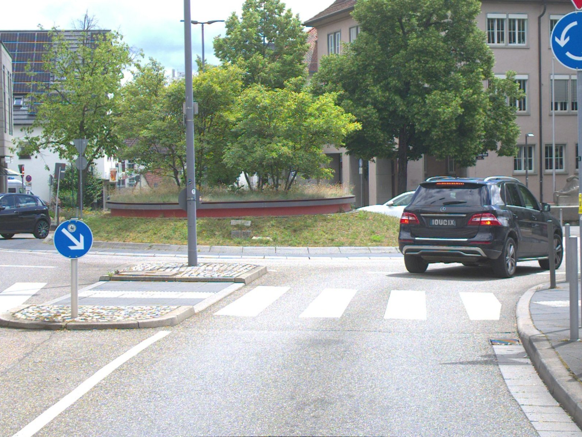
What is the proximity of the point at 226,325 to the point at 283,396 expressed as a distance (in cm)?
473

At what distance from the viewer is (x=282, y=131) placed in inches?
1276

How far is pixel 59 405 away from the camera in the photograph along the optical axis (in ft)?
29.0

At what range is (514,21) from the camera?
67.2m

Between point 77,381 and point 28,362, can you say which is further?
point 28,362

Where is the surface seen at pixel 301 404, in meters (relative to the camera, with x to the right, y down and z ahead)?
(0.08, 1.32, 8.93)

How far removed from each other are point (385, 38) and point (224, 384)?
162 feet

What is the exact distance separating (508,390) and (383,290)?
9407 millimetres

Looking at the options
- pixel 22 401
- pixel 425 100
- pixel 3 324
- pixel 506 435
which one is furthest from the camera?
pixel 425 100

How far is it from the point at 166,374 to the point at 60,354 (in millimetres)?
1629

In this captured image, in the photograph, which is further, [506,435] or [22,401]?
[22,401]

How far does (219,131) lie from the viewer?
3427 cm

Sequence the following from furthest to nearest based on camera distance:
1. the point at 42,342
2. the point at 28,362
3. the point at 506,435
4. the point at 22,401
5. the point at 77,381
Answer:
the point at 42,342 → the point at 28,362 → the point at 77,381 → the point at 22,401 → the point at 506,435

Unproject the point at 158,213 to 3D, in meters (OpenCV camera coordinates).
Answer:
(-3.45, -0.13, 32.52)

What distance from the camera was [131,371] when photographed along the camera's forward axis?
10.3m

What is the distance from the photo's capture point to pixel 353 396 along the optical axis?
30.7ft

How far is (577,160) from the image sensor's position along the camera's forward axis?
68708 mm

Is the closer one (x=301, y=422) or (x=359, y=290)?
(x=301, y=422)

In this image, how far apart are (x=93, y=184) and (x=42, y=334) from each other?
4993 cm

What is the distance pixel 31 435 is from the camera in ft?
25.5

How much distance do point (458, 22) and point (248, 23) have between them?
17.5m

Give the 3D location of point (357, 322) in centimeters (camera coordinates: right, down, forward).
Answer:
(76, 118, 1431)

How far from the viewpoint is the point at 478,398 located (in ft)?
30.5
